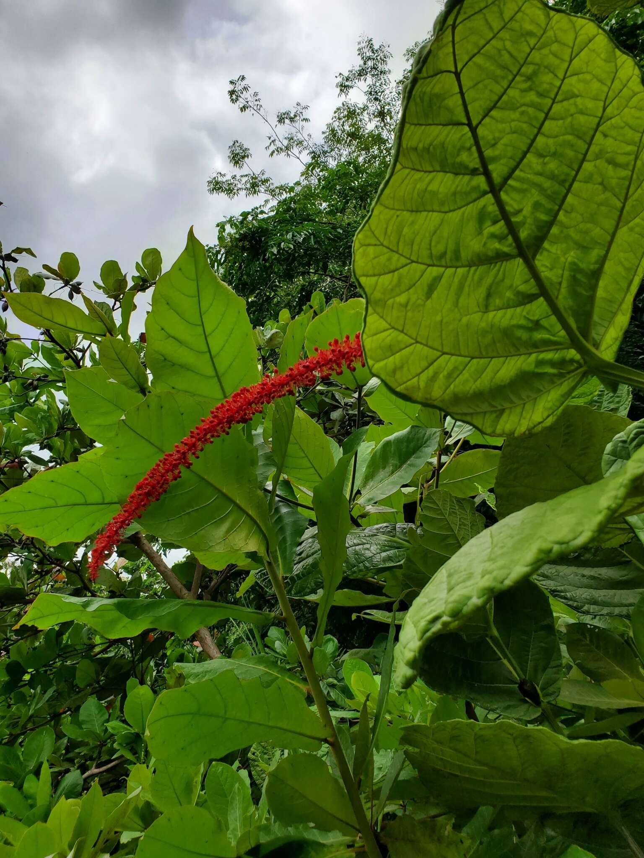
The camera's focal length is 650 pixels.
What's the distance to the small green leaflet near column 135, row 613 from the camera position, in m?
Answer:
0.451 meters
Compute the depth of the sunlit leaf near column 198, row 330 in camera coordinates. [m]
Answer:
0.489 meters
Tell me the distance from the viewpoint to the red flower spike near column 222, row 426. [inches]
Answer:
17.8 inches
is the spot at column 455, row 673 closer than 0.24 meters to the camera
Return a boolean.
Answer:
false
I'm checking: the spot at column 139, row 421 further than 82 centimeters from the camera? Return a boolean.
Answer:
false
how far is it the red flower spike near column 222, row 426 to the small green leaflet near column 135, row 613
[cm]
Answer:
14.4 centimeters
